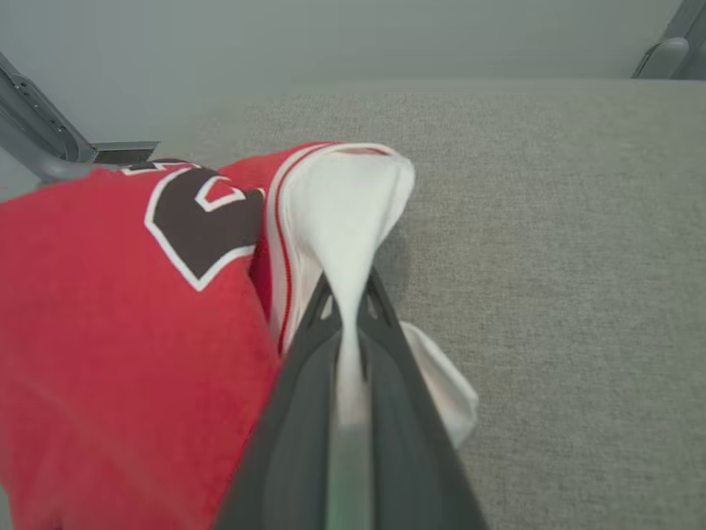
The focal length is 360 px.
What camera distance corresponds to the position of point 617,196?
180 millimetres

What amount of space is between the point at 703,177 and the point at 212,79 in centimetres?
58.5

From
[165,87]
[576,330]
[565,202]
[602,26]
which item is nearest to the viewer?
[576,330]

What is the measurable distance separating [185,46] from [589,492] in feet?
2.059

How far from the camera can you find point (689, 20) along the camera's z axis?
41.7 cm

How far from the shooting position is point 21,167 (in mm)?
589

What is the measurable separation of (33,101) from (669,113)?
88.5cm

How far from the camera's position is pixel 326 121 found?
23.5 cm

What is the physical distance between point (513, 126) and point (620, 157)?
0.191 ft

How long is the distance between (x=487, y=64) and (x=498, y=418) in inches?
19.54

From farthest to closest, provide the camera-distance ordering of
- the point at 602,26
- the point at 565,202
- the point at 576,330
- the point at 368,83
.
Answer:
the point at 602,26 → the point at 368,83 → the point at 565,202 → the point at 576,330

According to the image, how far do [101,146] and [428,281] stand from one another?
0.788 meters

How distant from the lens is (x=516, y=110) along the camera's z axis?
0.725 feet

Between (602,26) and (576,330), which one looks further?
(602,26)

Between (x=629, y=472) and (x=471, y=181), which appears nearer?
(x=629, y=472)

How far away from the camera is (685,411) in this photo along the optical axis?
132mm

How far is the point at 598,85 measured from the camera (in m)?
0.230

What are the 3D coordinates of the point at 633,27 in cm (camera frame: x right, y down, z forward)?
(34.9, -29.5, 42.8)

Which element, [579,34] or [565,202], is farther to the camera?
[579,34]

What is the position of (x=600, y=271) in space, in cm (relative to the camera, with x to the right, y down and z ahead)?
(11.0, 0.3, 16.1)

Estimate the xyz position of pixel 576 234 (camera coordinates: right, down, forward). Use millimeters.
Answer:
(106, -15, 171)

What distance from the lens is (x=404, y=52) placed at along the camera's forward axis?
18.73 inches

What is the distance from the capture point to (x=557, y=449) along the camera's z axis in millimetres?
132
